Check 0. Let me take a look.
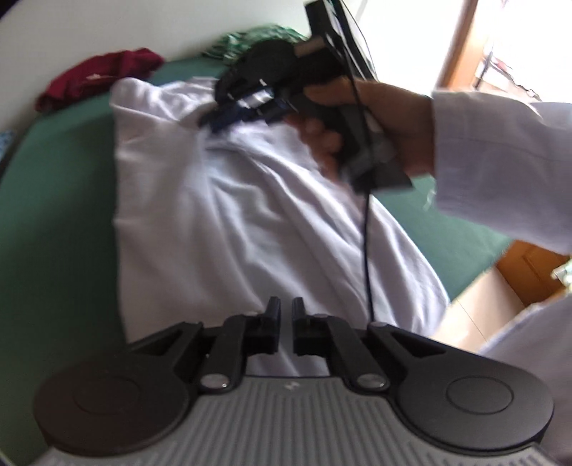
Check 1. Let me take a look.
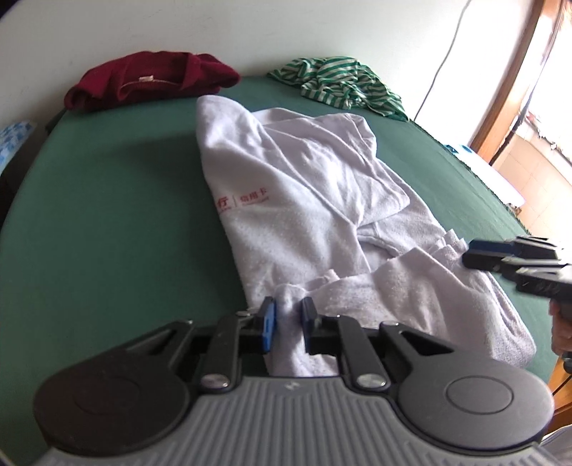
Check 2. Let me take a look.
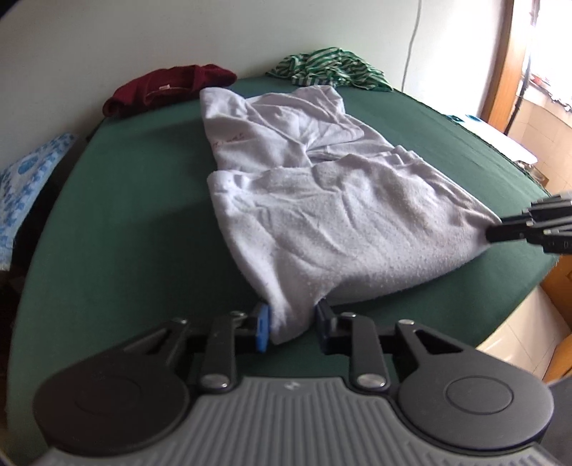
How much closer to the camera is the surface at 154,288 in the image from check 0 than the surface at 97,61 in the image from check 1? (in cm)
18.0
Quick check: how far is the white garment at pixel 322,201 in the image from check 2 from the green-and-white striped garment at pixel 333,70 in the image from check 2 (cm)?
54.7
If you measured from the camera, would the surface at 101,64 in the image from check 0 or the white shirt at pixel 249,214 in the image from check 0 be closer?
white shirt at pixel 249,214 in the image from check 0
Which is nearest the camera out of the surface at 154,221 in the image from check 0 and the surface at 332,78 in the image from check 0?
surface at 332,78 in the image from check 0
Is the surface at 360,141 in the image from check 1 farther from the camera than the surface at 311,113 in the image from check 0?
yep
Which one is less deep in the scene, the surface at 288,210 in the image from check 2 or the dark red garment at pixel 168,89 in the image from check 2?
surface at 288,210 in the image from check 2
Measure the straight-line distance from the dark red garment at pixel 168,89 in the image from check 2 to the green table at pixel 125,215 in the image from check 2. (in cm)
38.5
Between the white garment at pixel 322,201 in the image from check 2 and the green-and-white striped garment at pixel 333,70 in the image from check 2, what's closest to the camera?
white garment
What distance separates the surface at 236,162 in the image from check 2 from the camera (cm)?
27.7
